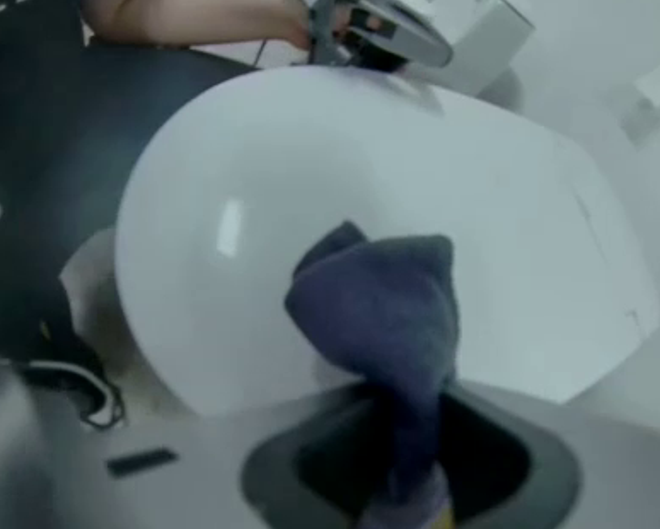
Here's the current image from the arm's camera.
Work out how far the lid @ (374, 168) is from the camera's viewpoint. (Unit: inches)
8
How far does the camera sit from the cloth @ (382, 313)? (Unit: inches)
4
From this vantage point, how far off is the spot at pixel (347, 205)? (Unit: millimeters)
182
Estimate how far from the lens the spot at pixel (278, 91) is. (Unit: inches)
8
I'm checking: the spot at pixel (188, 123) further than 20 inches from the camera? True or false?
False
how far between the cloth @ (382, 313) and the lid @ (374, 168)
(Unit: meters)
0.14
